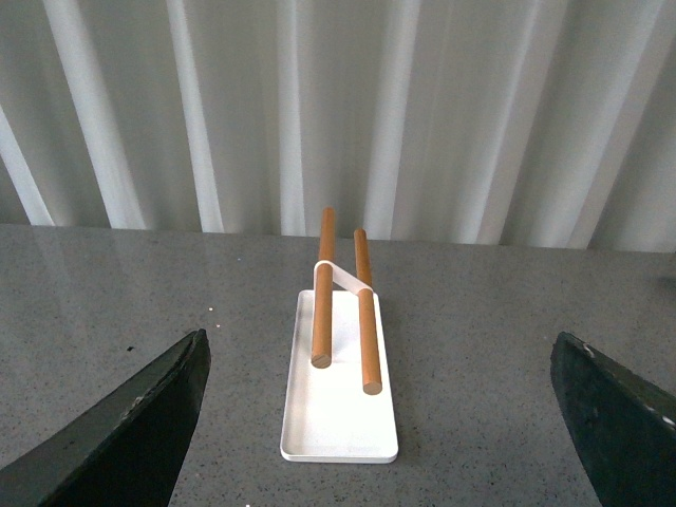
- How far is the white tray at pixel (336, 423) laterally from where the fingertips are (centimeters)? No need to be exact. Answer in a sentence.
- In the left-right direction, the white tray is displaced from the claw by 1 centimetre to the left.
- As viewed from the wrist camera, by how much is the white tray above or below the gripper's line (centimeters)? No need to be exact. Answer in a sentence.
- Looking through the wrist camera, the vertical separation between the gripper's forward line and the white tray is 27 centimetres down.
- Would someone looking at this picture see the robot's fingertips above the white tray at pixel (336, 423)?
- Yes.
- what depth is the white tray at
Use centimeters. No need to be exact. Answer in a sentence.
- The white tray has a depth from the camera of 40 centimetres.
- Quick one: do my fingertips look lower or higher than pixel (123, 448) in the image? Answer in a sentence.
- The fingertips are higher in the image.
